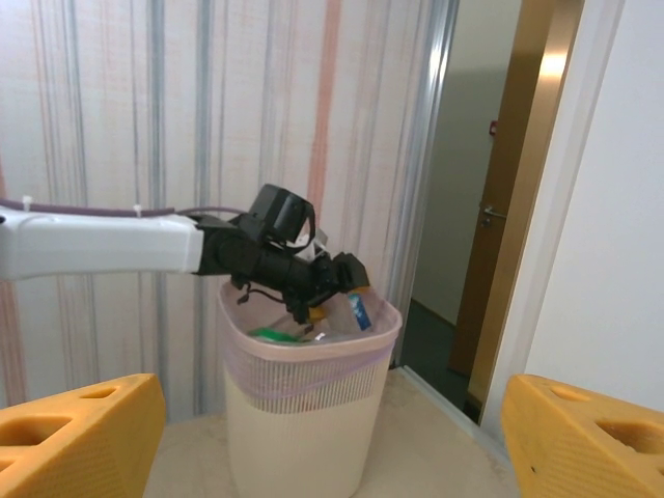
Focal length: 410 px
> Compute the depth of the surface at column 440, row 191 in camera coordinates.
A) 5.88 metres B) 2.99 metres
B
> What depth would a depth sensor at the camera report for the surface at column 397, row 445?
A) 0.76 metres B) 1.76 metres C) 1.15 metres
A
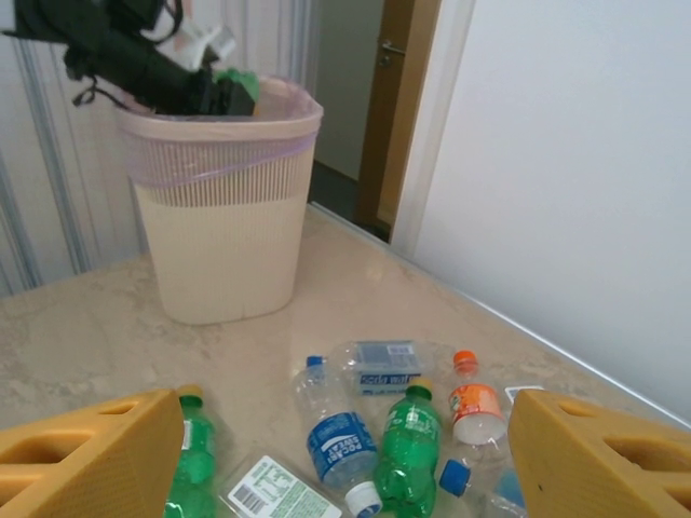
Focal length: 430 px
> Compute the depth of the surface at column 428, row 192 in camera coordinates.
A) 1.61 metres B) 3.04 metres C) 0.45 metres D) 0.86 metres
D
> What depth would a depth sensor at the camera report for the surface at column 297, row 350?
A) 0.60 metres B) 0.35 metres
A
